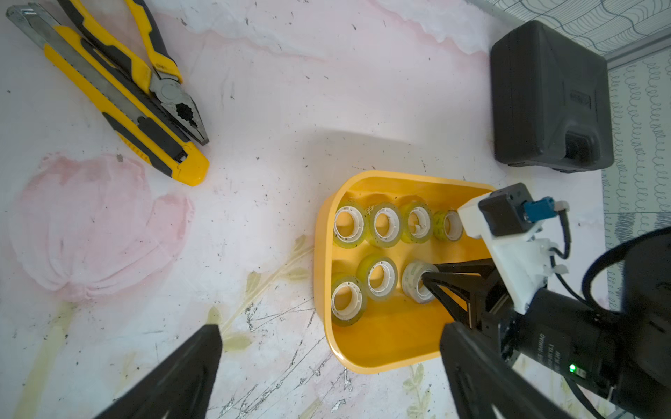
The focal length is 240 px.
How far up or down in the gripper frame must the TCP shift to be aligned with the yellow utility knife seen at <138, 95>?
7.6 cm up.
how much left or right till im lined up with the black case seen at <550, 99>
31.3 cm right.
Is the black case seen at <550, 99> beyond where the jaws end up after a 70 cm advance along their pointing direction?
No.
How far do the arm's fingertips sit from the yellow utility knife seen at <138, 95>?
21.9 cm.
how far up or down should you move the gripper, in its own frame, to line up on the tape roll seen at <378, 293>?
11.3 cm down.
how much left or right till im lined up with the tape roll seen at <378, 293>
5.3 cm right.
